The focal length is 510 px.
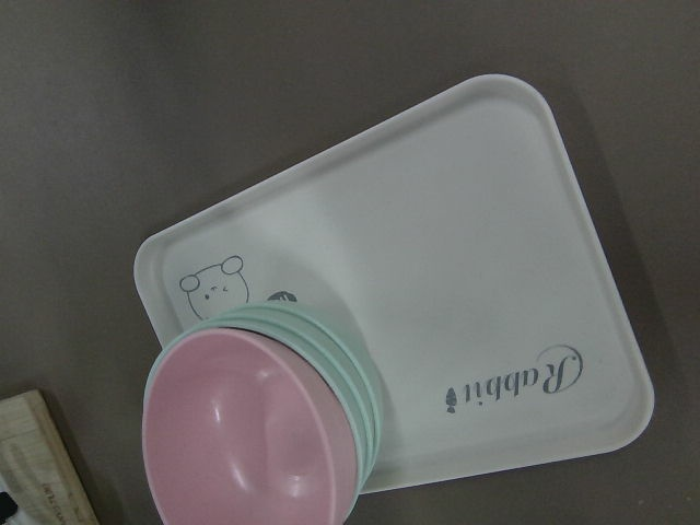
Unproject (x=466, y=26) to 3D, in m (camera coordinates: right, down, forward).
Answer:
(0.063, -0.128, 0.276)

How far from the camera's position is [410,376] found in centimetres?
32.5

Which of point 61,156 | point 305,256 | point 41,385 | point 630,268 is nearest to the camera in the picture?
point 630,268

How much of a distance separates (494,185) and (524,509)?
204 mm

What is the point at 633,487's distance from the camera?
293 millimetres

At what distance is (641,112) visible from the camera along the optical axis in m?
0.256

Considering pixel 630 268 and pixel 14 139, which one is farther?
pixel 14 139

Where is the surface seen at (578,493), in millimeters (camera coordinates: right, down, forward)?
(137, 141, 305)

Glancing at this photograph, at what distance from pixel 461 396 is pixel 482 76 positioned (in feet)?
0.621

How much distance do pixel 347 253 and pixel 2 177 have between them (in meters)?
0.312

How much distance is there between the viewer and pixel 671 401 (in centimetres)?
27.7

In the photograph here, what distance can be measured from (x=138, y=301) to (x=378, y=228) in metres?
0.209

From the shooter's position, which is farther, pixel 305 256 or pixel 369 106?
pixel 305 256

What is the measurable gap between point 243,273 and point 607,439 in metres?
0.250

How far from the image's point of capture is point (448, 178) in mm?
293

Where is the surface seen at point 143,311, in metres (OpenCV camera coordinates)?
(-0.163, 0.040, 0.397)

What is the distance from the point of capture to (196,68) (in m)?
0.337

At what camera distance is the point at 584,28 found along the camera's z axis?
257mm

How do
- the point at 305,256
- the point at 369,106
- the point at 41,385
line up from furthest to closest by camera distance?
1. the point at 41,385
2. the point at 305,256
3. the point at 369,106

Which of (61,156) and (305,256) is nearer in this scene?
(305,256)

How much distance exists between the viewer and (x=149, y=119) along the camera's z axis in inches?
14.11

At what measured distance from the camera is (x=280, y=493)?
331 millimetres

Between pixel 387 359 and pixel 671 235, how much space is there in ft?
0.574
